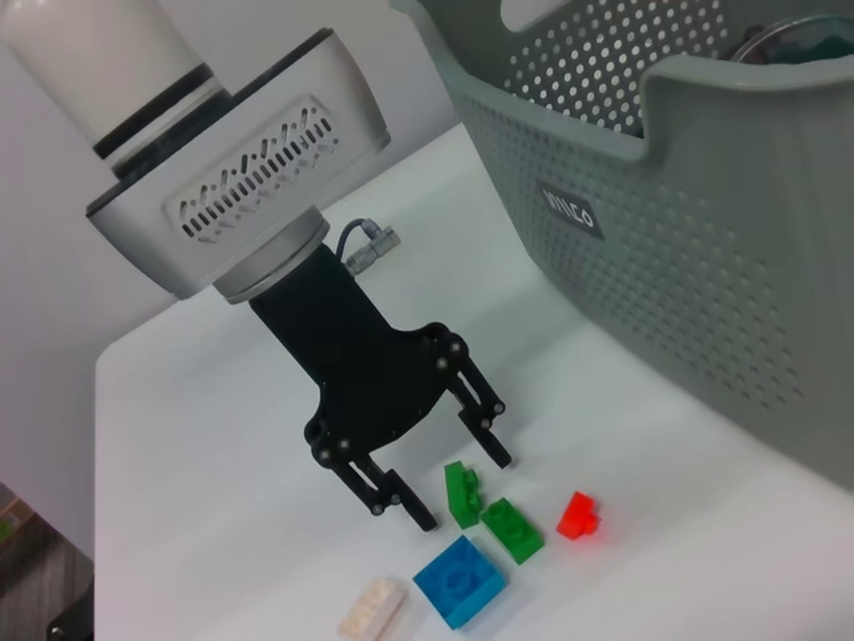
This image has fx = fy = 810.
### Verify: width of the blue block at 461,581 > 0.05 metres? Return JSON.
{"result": false}

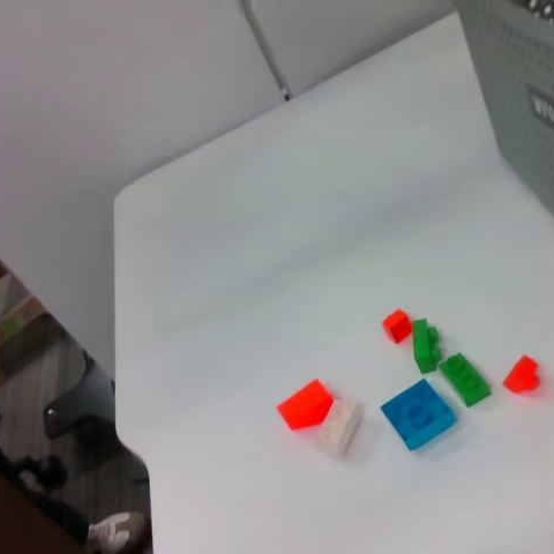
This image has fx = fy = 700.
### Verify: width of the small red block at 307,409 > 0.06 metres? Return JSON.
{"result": false}

